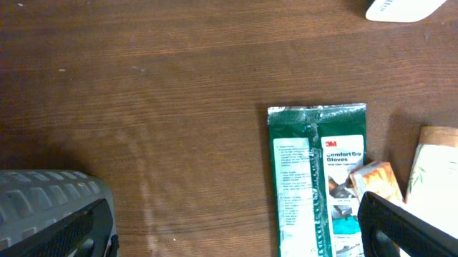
Input: the grey basket at <44, 195> less than 300 millimeters from the end effector fingertips
(yes/no)
Output: yes
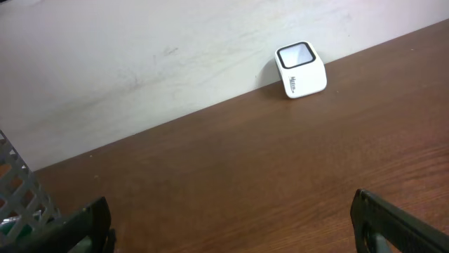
Input: the grey basket at <29, 210> less than 100 millimeters from the end effector fingertips
(yes/no)
Output: no
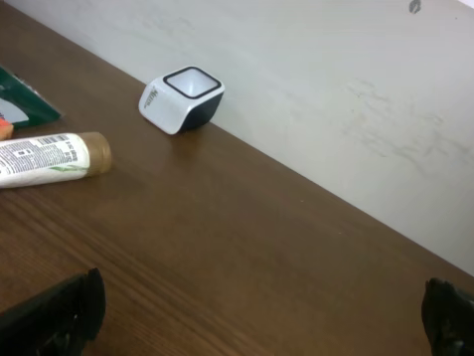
Input: the tube at <58, 157> less than 200 millimeters from the end effector fingertips
(yes/no)
Output: no
